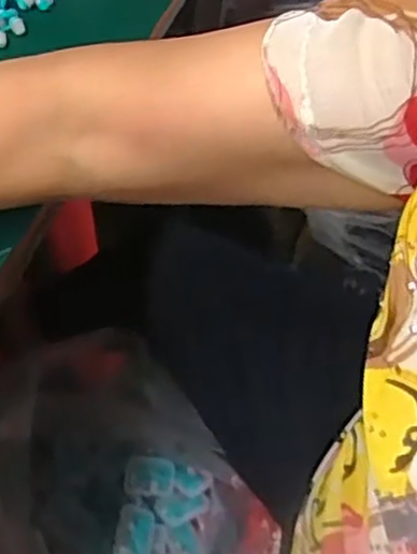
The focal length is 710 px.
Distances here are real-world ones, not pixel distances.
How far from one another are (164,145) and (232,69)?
0.05 metres

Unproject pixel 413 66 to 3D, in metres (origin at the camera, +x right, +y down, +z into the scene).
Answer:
(0.075, -0.079, 0.261)

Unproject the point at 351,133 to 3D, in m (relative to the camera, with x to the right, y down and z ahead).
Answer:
(0.056, -0.057, 0.281)

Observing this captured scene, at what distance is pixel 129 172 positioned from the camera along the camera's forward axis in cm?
33.1

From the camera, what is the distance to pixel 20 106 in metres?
0.32

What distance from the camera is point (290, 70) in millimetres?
275

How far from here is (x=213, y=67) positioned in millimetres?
298

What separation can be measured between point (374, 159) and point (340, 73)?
0.04 meters

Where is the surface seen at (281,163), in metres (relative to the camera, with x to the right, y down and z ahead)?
(0.031, -0.050, 0.308)

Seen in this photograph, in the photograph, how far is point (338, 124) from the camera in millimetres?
277

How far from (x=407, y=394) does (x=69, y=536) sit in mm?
548

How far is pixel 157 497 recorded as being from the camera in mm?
817

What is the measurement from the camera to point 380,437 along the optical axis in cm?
33.2

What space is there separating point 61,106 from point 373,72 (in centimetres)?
14.0

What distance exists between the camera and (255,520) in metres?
0.61

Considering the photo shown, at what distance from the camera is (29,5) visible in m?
0.54
